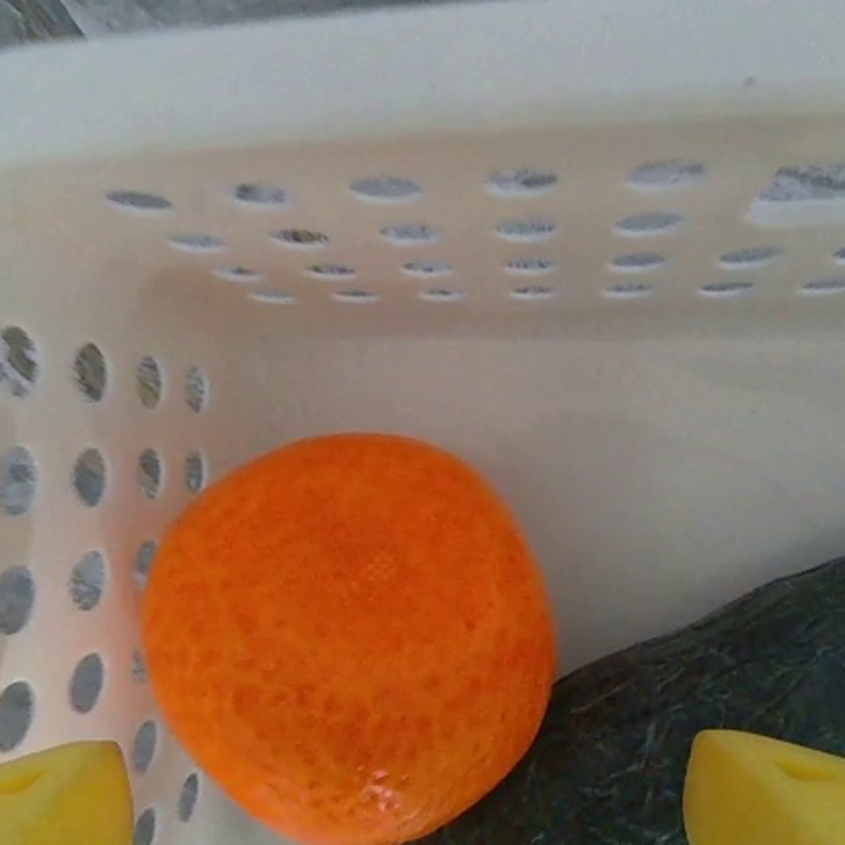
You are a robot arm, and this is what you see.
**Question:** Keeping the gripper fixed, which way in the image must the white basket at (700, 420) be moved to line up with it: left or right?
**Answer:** left

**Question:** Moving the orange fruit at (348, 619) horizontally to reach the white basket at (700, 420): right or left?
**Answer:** right

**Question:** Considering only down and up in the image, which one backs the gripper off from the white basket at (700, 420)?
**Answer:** down

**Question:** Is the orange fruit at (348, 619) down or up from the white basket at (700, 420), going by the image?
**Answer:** down

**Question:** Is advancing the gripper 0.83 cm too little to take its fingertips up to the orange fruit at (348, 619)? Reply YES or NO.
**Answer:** YES

